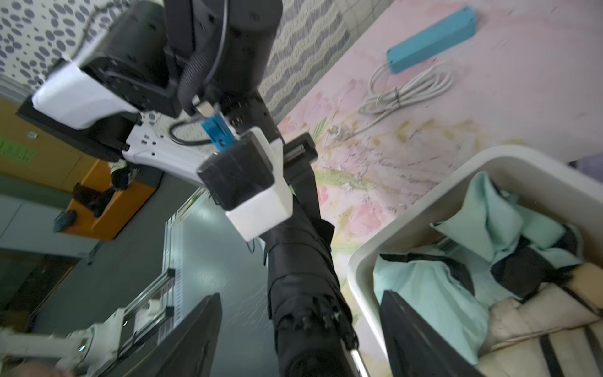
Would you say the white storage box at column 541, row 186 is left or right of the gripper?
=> right
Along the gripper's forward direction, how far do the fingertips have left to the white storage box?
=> 11.1 centimeters
